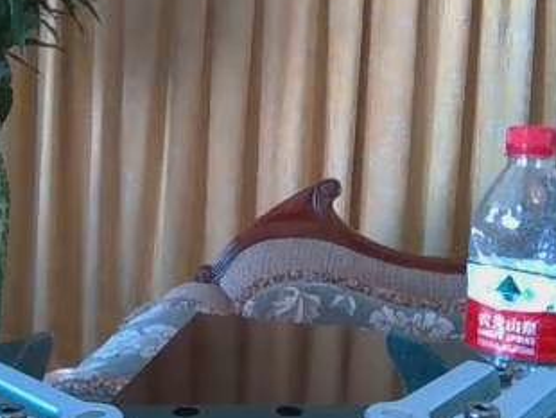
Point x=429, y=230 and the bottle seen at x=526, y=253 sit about 6.6 ft from each other.
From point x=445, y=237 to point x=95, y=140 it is 4.1 ft.
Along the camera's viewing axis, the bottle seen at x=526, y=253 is 1.5 ft out.
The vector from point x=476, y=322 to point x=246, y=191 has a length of 6.7 ft.
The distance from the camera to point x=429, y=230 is 8.0 ft.
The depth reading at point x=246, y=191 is 8.2 ft.
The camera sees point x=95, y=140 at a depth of 8.2 ft.
